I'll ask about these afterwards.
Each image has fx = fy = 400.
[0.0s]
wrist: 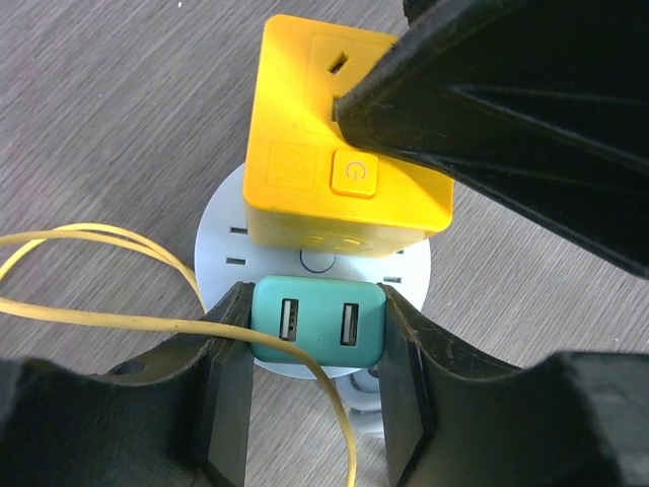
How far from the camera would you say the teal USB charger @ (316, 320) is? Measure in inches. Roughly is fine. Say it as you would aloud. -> five inches
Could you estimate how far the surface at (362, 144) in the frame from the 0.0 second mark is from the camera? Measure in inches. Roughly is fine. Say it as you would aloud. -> four inches
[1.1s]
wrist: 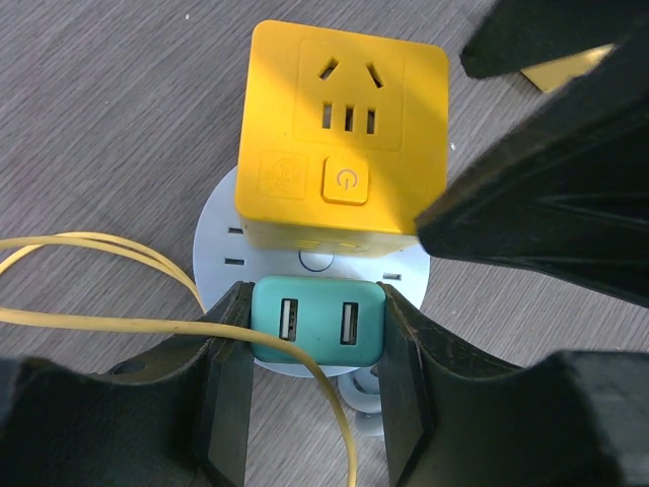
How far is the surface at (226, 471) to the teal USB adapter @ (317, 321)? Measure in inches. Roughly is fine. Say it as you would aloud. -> two inches
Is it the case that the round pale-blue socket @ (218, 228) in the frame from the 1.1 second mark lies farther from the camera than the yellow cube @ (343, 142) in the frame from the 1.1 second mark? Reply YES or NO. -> YES
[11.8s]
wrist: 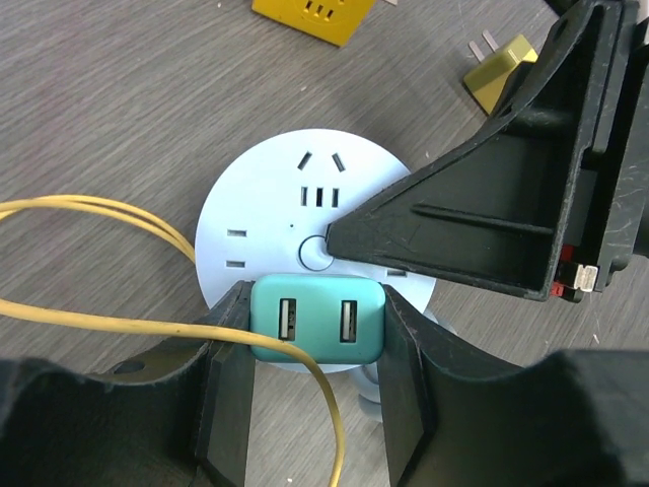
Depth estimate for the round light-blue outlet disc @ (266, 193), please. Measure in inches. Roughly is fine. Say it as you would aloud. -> six inches
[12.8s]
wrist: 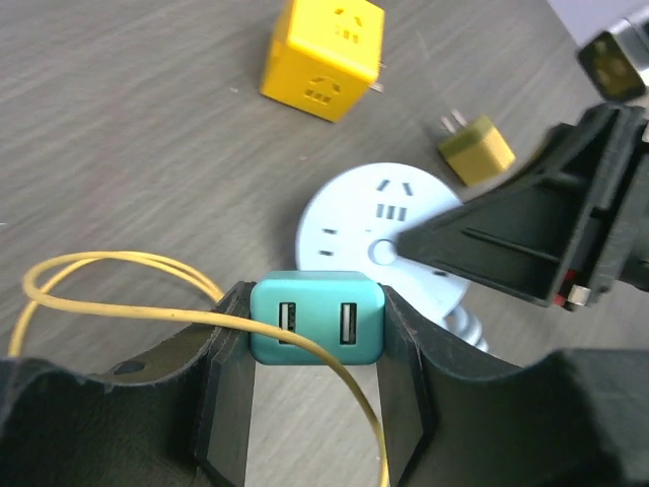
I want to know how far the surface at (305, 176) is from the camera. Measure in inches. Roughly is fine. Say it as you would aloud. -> eleven inches
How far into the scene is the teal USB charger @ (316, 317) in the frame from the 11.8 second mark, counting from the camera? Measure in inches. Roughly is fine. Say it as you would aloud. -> five inches
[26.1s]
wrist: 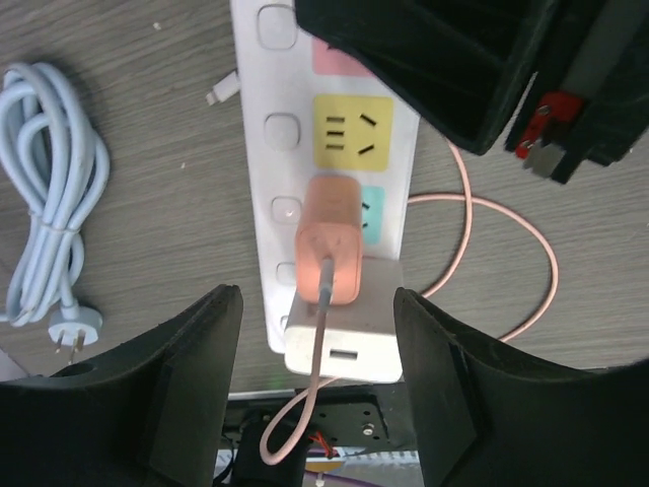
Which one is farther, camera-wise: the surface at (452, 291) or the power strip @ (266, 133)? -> the surface at (452, 291)
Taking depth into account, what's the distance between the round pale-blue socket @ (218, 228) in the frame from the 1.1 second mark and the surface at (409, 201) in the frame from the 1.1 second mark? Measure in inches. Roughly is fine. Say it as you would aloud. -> three inches
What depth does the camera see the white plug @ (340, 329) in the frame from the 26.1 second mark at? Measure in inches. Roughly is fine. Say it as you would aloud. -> seven inches
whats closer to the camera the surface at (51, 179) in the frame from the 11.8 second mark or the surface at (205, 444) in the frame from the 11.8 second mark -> the surface at (205, 444) in the frame from the 11.8 second mark
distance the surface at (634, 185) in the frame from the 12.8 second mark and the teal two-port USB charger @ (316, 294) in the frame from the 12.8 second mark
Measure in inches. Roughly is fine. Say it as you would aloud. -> six inches
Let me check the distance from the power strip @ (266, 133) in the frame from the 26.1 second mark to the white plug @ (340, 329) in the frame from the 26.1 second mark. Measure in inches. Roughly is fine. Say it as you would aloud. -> four inches
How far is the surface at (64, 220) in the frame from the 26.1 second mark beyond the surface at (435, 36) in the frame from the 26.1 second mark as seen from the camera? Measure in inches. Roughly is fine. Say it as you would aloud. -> five inches
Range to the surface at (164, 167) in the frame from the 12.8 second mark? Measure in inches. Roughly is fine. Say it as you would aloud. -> nine inches
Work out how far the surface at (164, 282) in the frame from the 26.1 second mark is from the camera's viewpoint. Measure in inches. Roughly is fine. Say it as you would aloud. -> twelve inches
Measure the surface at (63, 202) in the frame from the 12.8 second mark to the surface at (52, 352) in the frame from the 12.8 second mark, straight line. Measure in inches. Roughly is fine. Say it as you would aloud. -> three inches
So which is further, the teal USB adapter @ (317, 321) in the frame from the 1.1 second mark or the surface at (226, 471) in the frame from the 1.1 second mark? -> the teal USB adapter @ (317, 321) in the frame from the 1.1 second mark
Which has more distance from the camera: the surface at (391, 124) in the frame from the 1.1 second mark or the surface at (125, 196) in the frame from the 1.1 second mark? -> the surface at (125, 196) in the frame from the 1.1 second mark
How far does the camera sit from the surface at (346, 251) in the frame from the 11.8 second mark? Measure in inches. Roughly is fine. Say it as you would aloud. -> six inches
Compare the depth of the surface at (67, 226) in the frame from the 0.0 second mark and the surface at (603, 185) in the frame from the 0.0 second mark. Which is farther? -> the surface at (67, 226) in the frame from the 0.0 second mark
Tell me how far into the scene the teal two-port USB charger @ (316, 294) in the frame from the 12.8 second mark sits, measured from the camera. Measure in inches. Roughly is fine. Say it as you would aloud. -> five inches
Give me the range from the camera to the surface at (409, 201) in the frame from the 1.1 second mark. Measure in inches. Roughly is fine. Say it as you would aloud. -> four inches
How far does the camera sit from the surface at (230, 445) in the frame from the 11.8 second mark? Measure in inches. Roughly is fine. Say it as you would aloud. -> four inches
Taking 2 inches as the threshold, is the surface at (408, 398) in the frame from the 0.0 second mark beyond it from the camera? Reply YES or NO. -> YES
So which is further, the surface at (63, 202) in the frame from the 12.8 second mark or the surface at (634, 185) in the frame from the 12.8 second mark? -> the surface at (63, 202) in the frame from the 12.8 second mark
